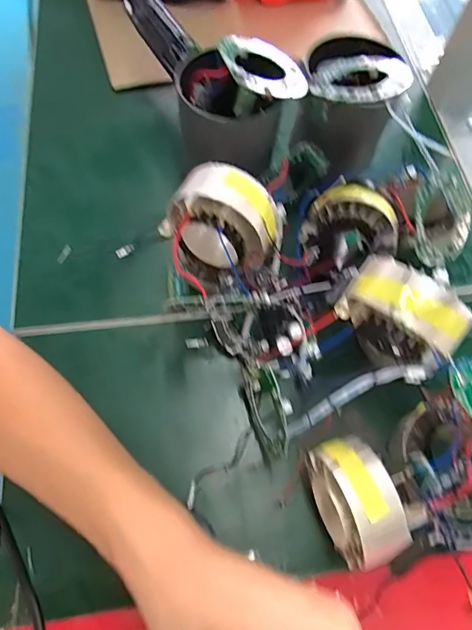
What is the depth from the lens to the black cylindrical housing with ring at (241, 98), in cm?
32.8
